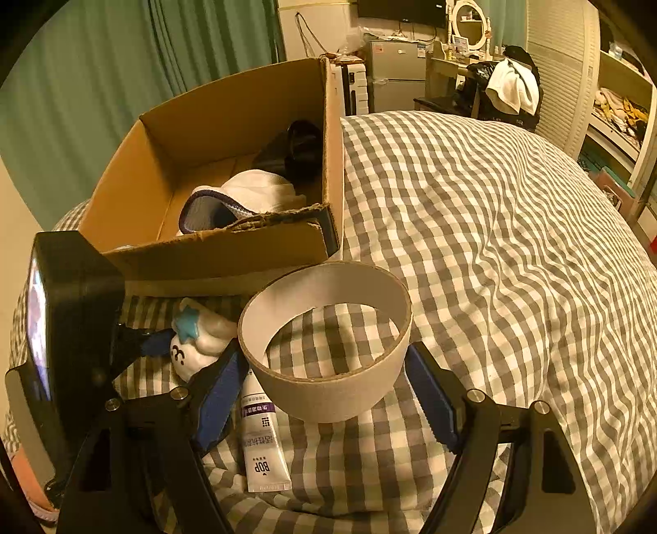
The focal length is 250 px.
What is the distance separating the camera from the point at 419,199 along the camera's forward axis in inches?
9.11

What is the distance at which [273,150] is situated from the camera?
22.8 cm

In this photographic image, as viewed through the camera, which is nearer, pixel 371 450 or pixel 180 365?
pixel 371 450

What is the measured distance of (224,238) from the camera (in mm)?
115

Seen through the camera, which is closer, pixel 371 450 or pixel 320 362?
pixel 371 450

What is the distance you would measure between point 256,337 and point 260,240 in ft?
0.15

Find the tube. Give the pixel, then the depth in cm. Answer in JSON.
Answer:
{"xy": [263, 443], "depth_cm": 11.9}

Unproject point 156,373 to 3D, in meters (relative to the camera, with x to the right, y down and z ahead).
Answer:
(-0.154, 0.089, 0.178)

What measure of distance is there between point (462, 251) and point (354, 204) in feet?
0.35

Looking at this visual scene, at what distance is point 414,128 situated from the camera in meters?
0.27

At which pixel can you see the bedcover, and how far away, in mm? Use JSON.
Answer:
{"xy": [492, 246], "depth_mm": 208}

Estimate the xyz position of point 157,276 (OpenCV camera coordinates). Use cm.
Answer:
(-12.1, 0.1, 15.2)

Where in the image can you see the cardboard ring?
(328, 382)

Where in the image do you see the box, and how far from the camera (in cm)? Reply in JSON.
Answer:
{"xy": [213, 254], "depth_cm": 12.8}

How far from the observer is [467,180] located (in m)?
0.23

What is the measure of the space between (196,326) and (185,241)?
7.2 centimetres

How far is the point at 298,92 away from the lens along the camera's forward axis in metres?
0.20

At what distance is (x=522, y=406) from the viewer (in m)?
0.12

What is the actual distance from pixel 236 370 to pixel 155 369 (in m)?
0.15

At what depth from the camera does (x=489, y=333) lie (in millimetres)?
146

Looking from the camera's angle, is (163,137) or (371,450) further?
(163,137)

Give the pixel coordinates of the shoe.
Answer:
(242, 197)
